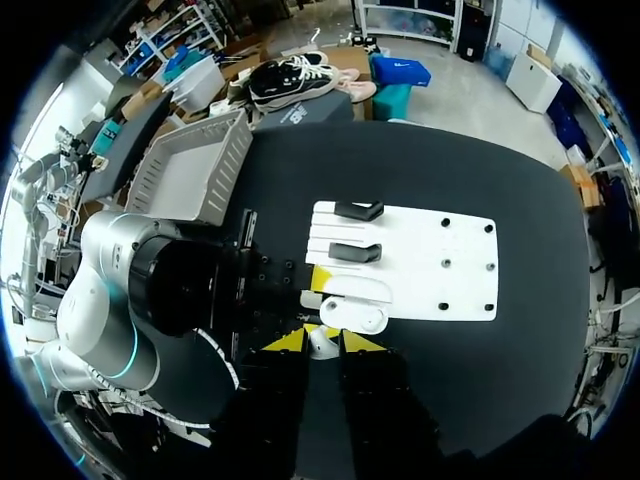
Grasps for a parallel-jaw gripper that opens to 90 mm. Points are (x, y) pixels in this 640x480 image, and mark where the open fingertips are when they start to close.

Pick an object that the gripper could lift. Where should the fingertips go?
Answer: [[325, 257], [386, 253]]

